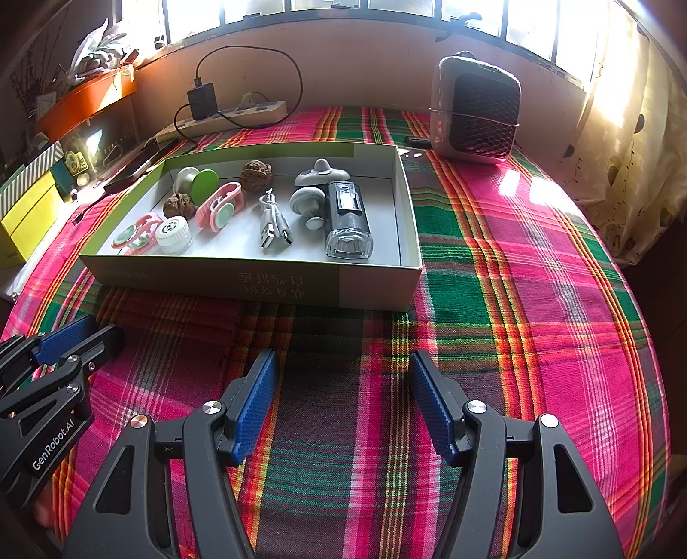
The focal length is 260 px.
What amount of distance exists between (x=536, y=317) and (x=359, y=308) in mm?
119

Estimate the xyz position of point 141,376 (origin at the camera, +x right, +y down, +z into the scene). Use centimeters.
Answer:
(-11.5, 5.1, 11.3)

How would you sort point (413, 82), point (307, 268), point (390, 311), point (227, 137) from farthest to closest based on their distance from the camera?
point (413, 82) → point (227, 137) → point (390, 311) → point (307, 268)

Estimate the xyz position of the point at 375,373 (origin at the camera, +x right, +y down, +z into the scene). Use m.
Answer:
(0.016, 0.040, 0.121)

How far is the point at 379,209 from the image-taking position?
197mm

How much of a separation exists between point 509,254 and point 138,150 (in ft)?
2.173

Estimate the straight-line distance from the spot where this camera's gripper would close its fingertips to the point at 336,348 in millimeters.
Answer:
8

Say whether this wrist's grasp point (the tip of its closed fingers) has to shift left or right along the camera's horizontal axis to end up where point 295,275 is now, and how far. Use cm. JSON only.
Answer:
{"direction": "left", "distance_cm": 2.3}

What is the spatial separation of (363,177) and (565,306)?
0.203m

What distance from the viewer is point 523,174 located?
0.912 feet

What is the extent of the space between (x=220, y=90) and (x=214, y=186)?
15.74 inches

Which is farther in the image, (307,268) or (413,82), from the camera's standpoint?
(413,82)

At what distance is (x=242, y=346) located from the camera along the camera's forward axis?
0.129 metres

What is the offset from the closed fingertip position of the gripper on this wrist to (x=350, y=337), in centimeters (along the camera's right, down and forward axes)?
(0.3, -1.1, 0.3)

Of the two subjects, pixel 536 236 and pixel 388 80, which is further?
pixel 388 80

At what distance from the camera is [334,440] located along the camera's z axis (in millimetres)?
102

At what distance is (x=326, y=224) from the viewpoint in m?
0.169

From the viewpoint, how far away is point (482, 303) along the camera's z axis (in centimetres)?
14.5

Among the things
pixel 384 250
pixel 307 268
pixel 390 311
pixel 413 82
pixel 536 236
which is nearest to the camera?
pixel 307 268

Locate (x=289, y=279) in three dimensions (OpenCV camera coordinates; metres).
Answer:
(-0.025, -0.004, 0.125)

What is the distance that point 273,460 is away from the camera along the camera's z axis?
0.311ft

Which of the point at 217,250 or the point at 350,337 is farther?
the point at 217,250

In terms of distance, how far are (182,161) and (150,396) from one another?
0.745 feet

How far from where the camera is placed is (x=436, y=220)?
0.637 ft

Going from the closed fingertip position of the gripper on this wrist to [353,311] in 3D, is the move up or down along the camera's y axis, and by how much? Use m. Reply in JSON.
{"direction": "up", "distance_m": 0.024}

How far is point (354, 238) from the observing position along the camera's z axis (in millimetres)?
150

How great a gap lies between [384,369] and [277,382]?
52 mm
